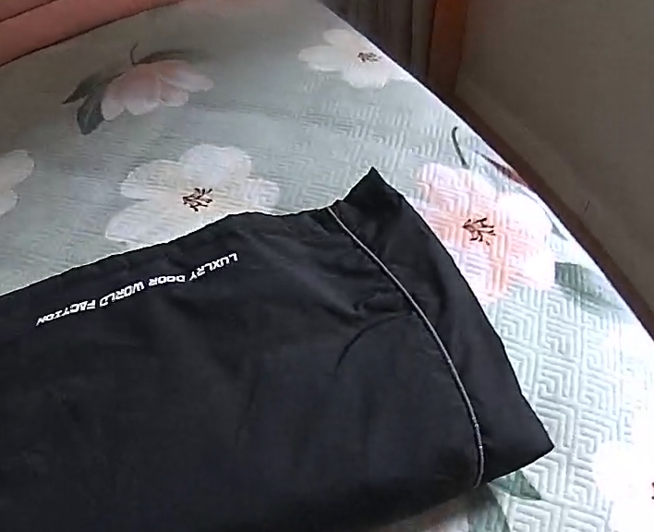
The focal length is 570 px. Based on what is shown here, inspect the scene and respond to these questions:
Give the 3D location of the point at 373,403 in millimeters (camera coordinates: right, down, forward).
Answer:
(33, 91, 376)

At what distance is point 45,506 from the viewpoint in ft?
1.008

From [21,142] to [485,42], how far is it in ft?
4.065

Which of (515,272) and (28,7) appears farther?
(28,7)

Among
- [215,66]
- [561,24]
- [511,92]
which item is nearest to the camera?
[215,66]

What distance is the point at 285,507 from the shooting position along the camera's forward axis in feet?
1.078

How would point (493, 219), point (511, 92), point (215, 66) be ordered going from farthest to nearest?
point (511, 92)
point (215, 66)
point (493, 219)

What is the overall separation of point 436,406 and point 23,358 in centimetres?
30.9

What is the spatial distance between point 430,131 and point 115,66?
52.0 centimetres

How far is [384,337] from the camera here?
16.35 inches

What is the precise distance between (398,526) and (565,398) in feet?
0.662

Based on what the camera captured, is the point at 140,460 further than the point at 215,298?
No

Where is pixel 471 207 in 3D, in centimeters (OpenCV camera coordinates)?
(16.4, -7.1, 63.3)

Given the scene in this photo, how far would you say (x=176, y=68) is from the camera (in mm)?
844

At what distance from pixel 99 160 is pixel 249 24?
413 millimetres

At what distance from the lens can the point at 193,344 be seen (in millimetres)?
396

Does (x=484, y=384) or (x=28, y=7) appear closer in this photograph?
(x=484, y=384)

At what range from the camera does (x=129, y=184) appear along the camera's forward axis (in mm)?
662

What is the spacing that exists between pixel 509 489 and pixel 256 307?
0.253 metres

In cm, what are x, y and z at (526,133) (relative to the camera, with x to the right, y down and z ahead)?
(55.6, -38.5, 148.6)

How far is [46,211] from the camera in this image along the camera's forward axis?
0.636 m

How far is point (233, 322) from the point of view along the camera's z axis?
41.2cm

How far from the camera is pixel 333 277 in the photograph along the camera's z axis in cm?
46.6
